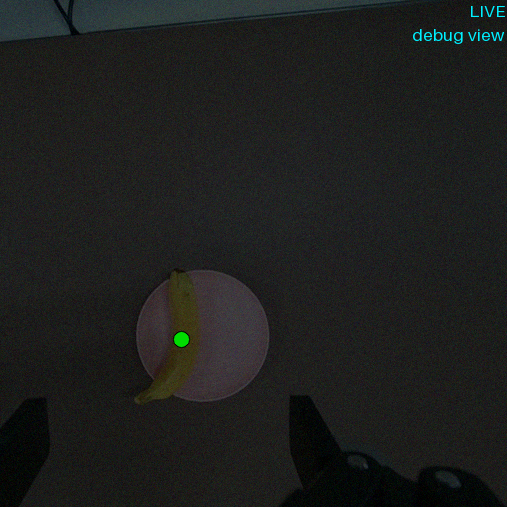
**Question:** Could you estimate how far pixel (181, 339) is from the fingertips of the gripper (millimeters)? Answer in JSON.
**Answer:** {"answer_mm": 431}

